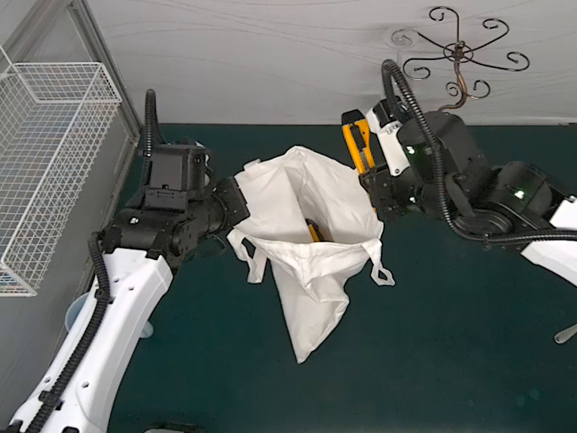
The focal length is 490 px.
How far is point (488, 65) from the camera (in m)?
0.91
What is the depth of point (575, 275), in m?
0.46
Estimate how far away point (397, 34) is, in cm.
94.0
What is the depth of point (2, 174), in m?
0.73
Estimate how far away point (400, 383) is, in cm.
84.7
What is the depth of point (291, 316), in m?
0.89
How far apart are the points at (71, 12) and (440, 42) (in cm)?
73.7
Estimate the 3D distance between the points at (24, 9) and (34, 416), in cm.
74.9
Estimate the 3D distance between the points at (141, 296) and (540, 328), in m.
0.71
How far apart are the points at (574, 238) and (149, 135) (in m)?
0.48
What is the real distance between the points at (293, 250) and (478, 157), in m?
0.32
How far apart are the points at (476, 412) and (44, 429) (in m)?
0.65
